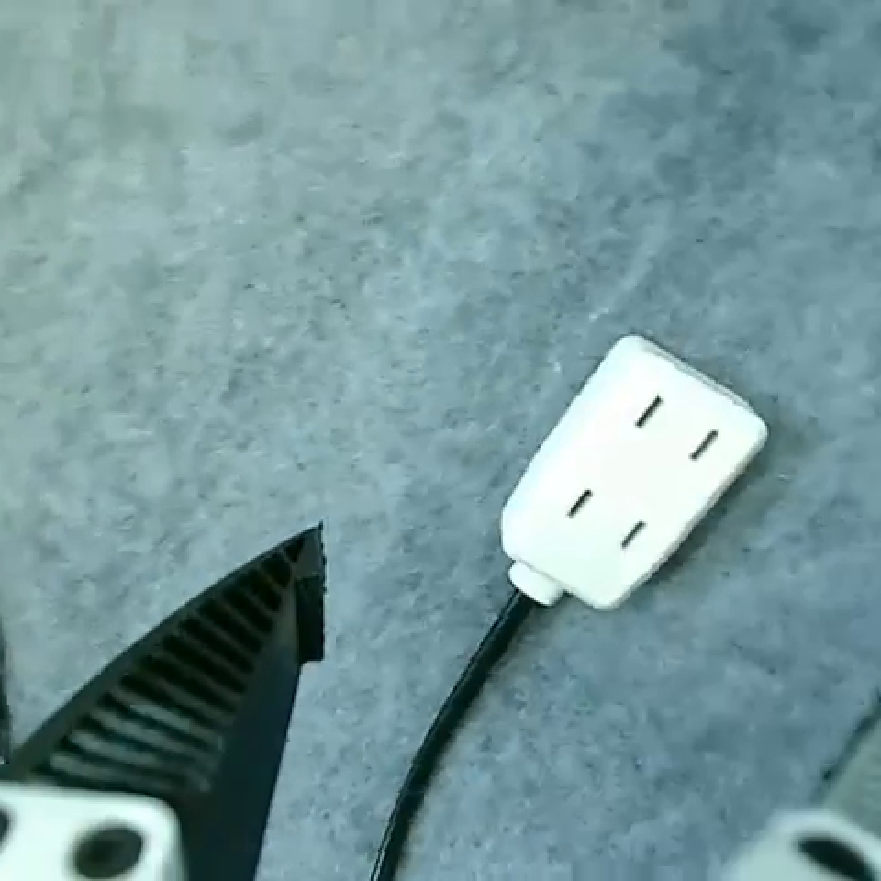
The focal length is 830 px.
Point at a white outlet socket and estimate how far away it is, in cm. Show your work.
Location: (635, 470)
Endpoints: (549, 433), (687, 537)
Size in the image = √((687 − 549)² + (537 − 433)²) = 173 px
Physical size ≈ 3.2 cm
Distance = focal length × physical size ÷ size in the image = 830 × 3.2 ÷ 173 = 15.4 cm
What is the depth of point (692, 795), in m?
0.193
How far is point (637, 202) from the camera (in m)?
0.158
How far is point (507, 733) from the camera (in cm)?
19.7
